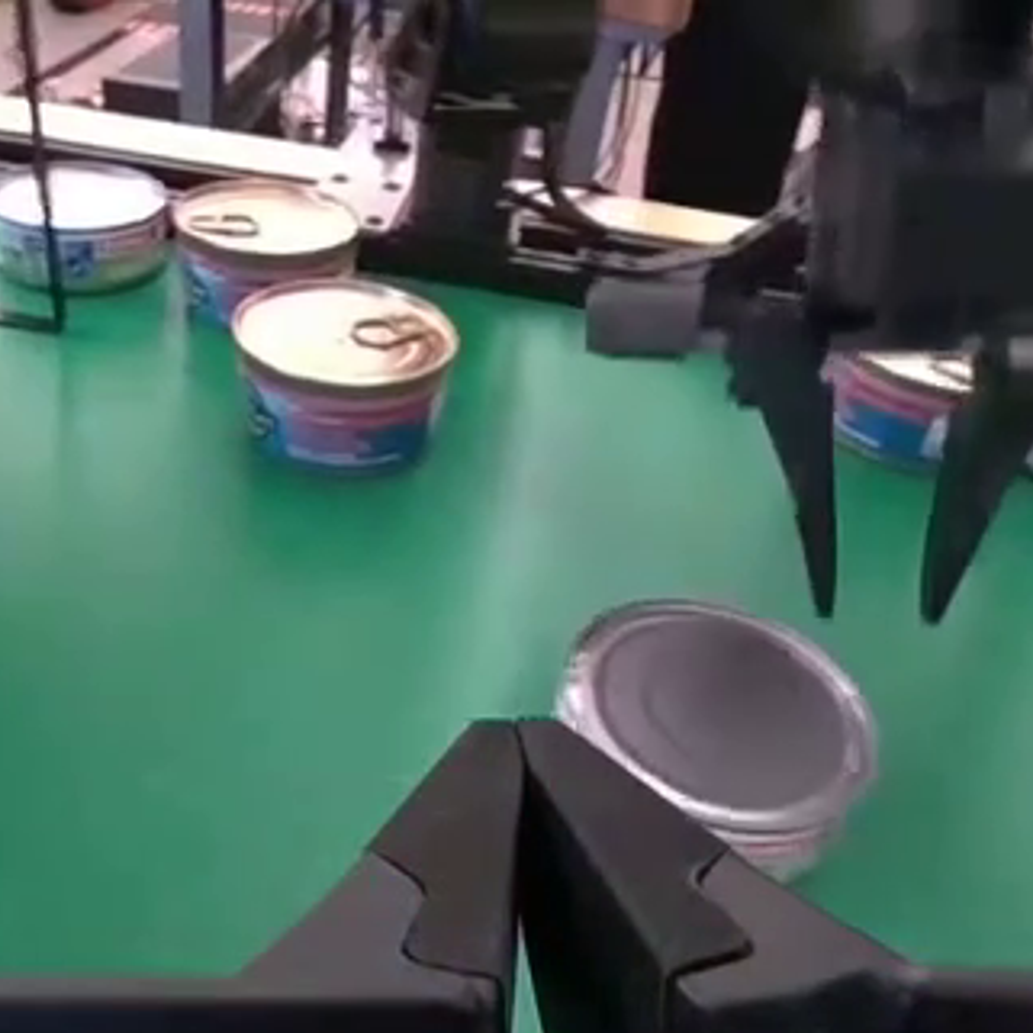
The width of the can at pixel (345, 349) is 3.0 inches.
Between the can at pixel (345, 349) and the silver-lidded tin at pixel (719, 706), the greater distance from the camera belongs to the can.
